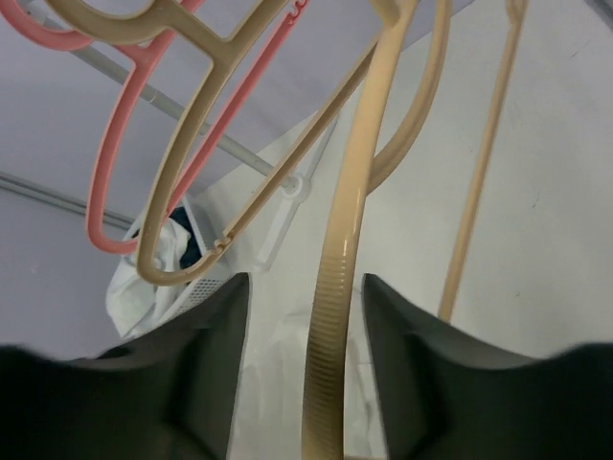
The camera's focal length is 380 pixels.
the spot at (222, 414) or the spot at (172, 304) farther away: The spot at (172, 304).
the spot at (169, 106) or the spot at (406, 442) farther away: The spot at (169, 106).
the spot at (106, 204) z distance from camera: 101.5 cm.
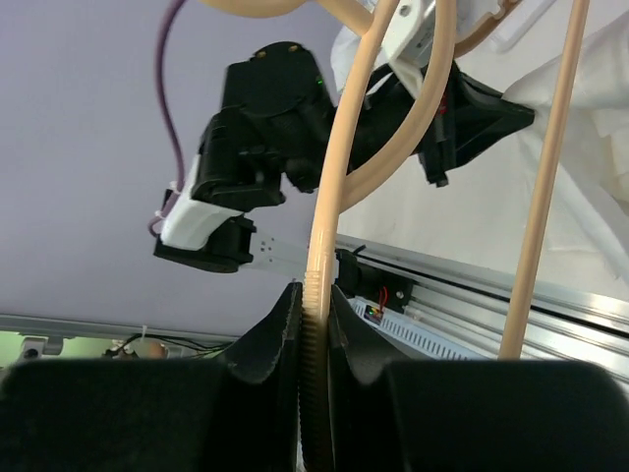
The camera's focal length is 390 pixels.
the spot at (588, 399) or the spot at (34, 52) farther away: The spot at (34, 52).
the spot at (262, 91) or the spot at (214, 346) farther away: The spot at (214, 346).
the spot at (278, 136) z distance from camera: 25.1 cm.
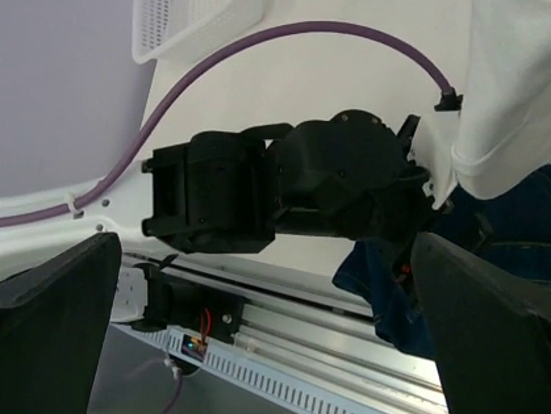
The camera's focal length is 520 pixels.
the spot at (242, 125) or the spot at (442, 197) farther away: The spot at (242, 125).
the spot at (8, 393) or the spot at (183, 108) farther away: The spot at (183, 108).
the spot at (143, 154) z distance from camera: 100.0 cm.
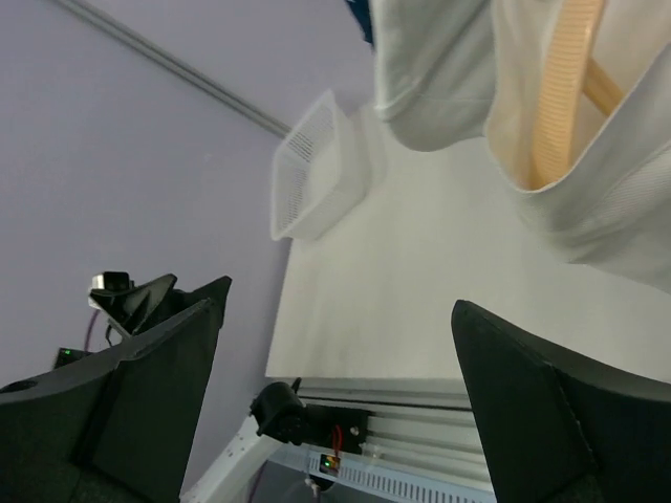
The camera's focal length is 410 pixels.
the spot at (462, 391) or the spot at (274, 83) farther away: The spot at (274, 83).
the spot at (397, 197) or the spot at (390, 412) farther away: The spot at (397, 197).
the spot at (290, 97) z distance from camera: 109.0 cm.
